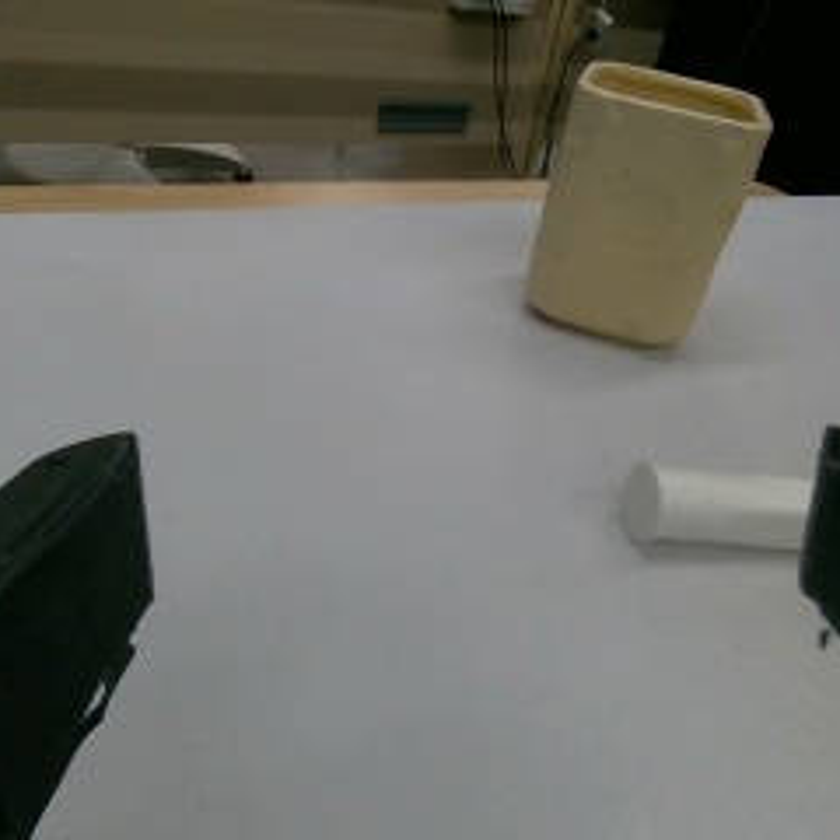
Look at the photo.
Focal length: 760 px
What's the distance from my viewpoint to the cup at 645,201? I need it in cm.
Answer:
32.3
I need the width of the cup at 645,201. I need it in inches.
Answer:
3.1
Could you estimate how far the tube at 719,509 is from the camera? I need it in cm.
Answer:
24.7
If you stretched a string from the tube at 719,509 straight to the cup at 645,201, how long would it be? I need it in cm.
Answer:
14.4
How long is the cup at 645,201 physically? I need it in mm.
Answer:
129
